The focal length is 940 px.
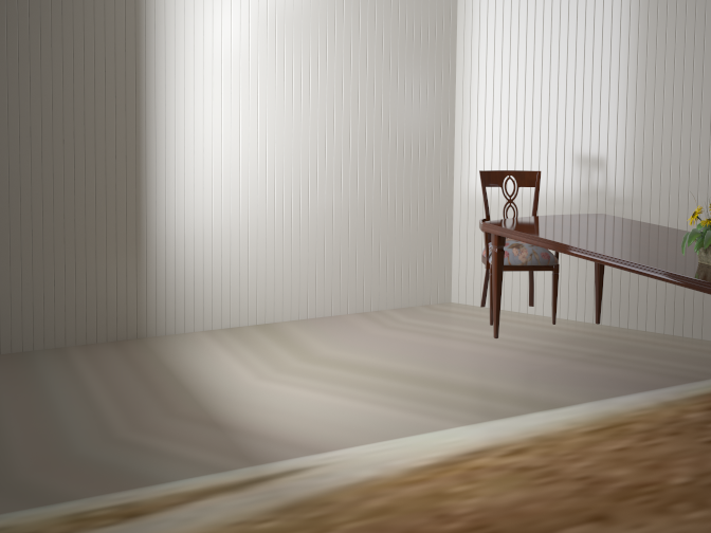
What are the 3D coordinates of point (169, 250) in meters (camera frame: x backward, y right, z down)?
(-5.23, -1.02, -0.10)

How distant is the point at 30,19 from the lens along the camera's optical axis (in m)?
4.69

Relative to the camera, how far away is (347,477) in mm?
3502

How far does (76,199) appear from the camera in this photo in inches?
195

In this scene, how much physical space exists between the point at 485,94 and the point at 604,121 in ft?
2.56

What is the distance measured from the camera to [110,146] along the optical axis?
4.98 metres

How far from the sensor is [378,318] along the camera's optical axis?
567 cm

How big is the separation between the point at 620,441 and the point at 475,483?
74 centimetres

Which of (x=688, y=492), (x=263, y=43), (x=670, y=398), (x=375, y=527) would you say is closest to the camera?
(x=375, y=527)

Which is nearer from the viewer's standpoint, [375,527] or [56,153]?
[375,527]

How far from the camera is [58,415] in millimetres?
4121

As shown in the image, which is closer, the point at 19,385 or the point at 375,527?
the point at 375,527

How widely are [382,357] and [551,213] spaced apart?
4.84 ft

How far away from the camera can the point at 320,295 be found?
18.6 feet

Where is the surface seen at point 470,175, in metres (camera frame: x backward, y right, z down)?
(-5.85, 0.72, -0.57)

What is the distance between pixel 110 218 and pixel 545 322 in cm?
256

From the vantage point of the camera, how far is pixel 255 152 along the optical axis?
533 cm

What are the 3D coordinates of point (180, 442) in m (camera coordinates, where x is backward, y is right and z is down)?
(-3.82, -0.68, 0.68)

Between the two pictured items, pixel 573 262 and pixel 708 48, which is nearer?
pixel 708 48

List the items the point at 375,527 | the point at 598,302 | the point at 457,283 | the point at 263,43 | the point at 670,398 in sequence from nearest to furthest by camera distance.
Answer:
the point at 375,527, the point at 670,398, the point at 598,302, the point at 263,43, the point at 457,283

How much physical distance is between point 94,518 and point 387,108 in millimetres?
3169

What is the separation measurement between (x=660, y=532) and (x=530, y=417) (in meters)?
1.04

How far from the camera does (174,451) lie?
374 centimetres
